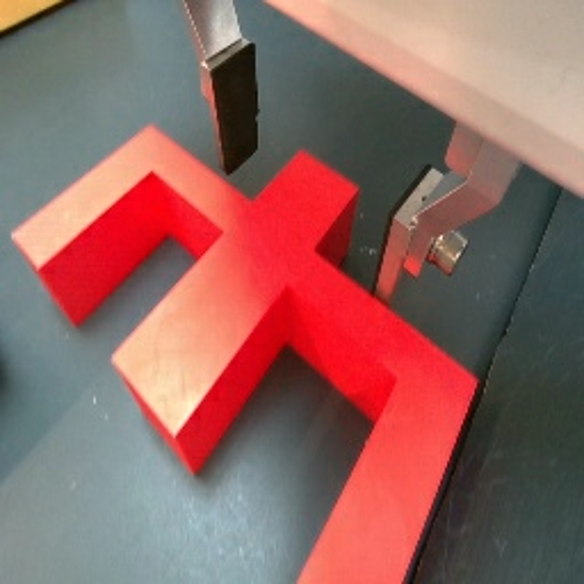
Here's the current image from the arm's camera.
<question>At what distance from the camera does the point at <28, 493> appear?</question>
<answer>4.7 in.</answer>
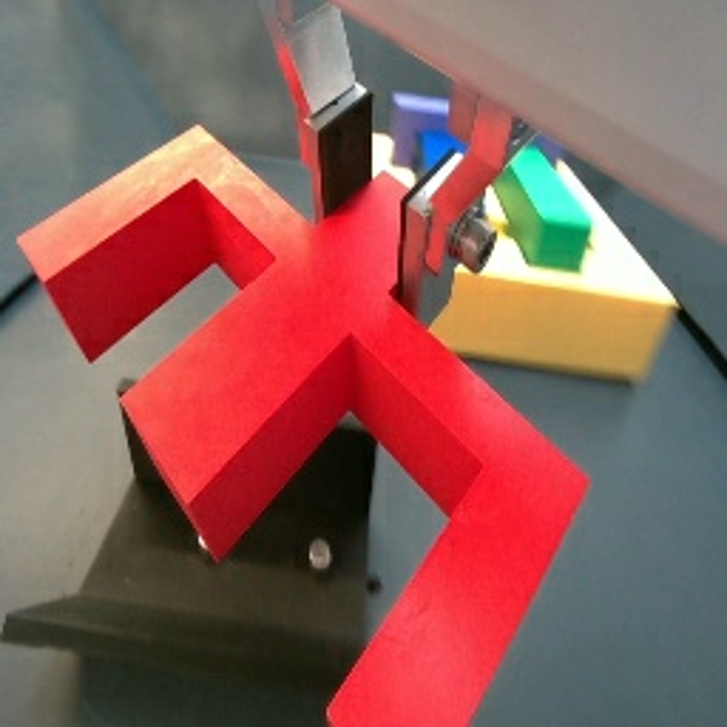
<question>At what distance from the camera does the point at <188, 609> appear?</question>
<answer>7.2 in.</answer>
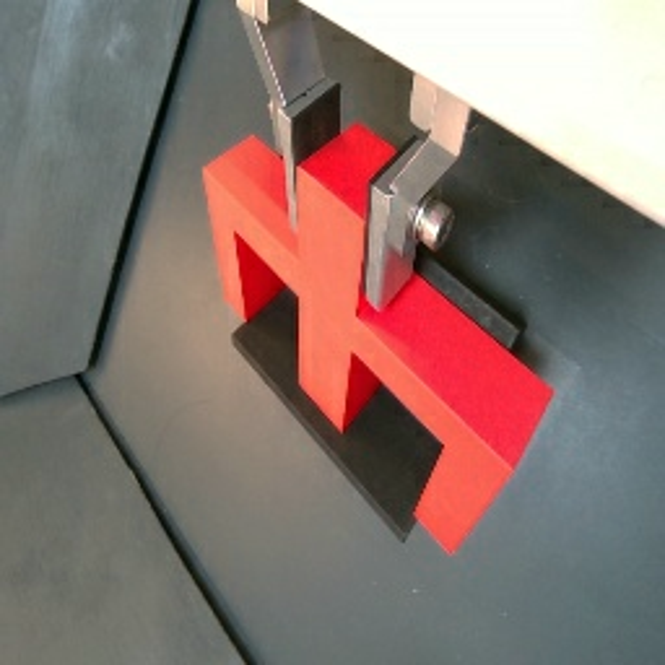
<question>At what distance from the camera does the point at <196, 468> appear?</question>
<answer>11.7 in.</answer>
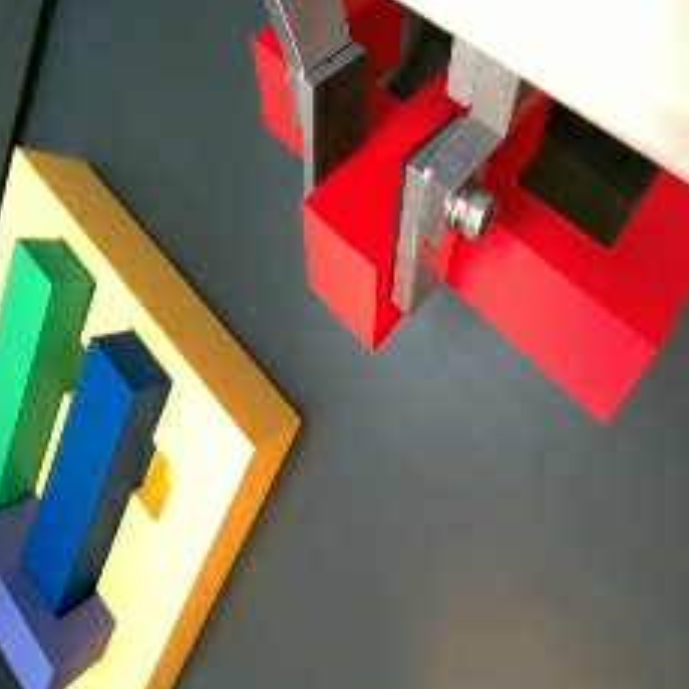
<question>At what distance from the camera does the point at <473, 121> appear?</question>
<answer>4.9 in.</answer>
